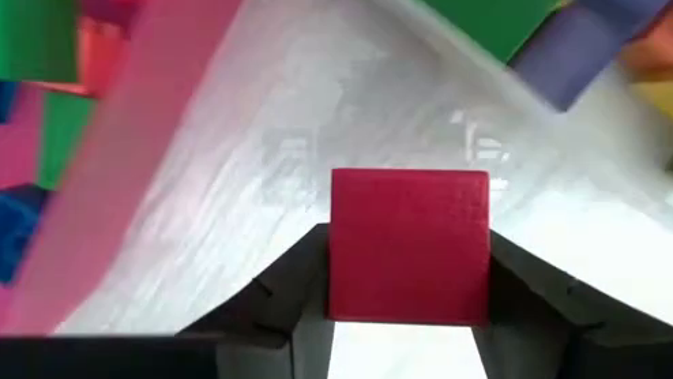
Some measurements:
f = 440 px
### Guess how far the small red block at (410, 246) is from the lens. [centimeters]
8.4cm.

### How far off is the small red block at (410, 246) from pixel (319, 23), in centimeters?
10.7cm.

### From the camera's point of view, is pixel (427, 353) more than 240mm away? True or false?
False.

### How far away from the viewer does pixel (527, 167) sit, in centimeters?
16.5cm.

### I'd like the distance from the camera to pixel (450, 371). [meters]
0.182m.

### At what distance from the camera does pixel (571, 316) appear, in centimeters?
6.3cm.

